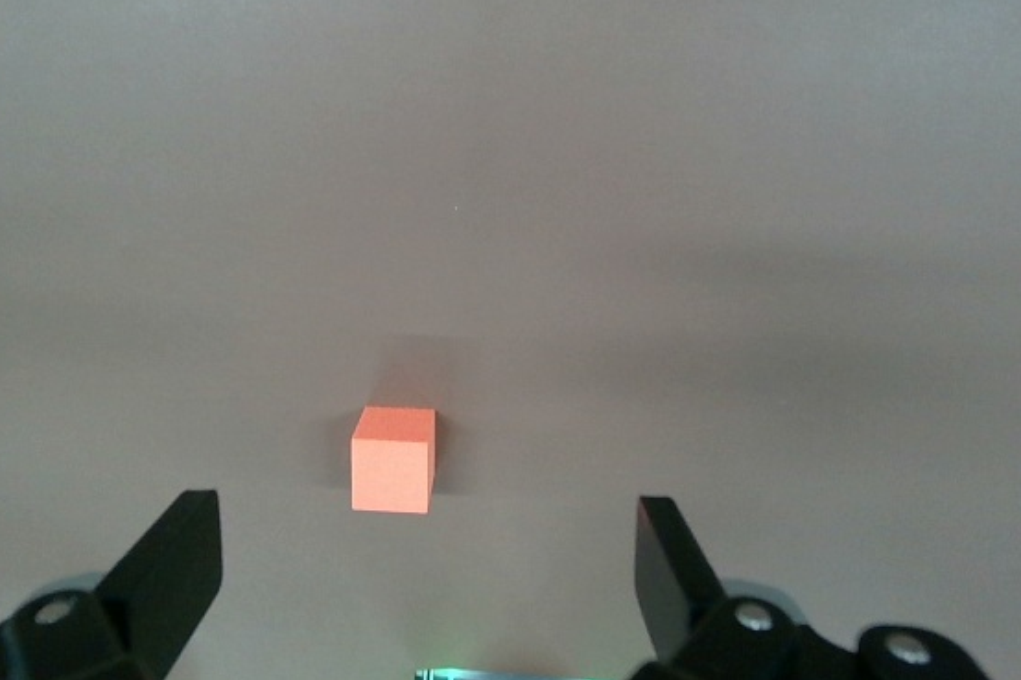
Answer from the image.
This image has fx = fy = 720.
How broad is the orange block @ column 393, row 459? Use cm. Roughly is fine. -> 7
